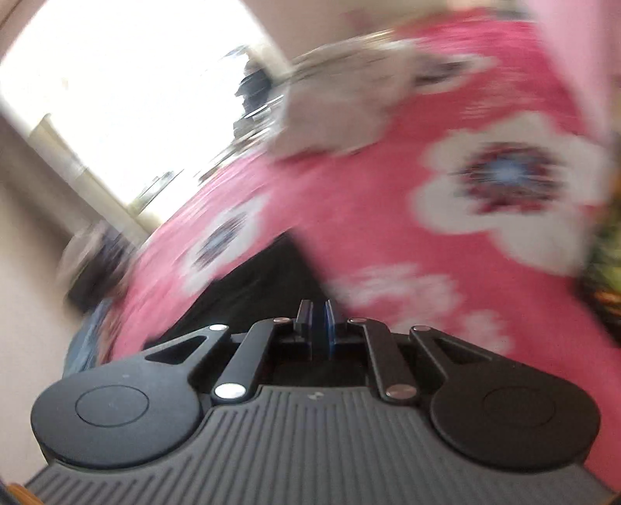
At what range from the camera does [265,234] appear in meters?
0.419

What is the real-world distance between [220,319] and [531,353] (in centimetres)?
31.5

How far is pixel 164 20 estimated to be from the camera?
1746 mm

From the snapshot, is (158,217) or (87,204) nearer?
(87,204)

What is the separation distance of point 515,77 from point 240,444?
52.4 centimetres

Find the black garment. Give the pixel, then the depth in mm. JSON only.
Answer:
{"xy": [252, 288], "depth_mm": 334}

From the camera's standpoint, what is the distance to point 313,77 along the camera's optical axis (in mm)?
442

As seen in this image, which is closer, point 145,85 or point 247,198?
point 247,198

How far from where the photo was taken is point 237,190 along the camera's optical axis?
64.0cm

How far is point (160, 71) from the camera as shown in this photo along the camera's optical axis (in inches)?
79.38

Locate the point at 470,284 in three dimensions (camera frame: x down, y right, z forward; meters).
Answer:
(0.031, 0.117, 0.196)

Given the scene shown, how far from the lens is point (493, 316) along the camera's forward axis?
0.553 feet

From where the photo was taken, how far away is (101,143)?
2080 millimetres

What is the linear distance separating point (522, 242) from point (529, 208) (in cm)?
3.7

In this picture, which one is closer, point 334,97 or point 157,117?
point 334,97

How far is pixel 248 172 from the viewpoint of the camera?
690 mm

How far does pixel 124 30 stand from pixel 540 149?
308.3cm

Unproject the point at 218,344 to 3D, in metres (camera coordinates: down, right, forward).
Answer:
(0.029, -0.028, 0.077)
